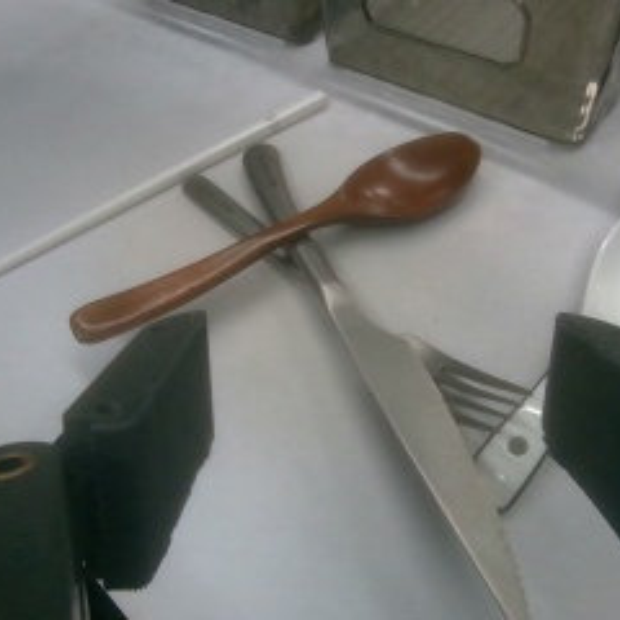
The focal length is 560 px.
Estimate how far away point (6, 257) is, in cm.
26.2
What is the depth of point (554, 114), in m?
0.248
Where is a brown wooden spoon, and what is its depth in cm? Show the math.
Pixel: (409, 182)
Edge pixels: (90, 342), (478, 148)
Span in the image = √((478 - 90)² + (342 - 148)²) = 434 px
Actual span ≈ 17.6 cm
Depth = focal length · actual span / span in the image = 560 · 17.6 / 434 = 22.7 cm
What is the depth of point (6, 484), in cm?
6.3
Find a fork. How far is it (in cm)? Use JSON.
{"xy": [481, 396], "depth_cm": 19.2}
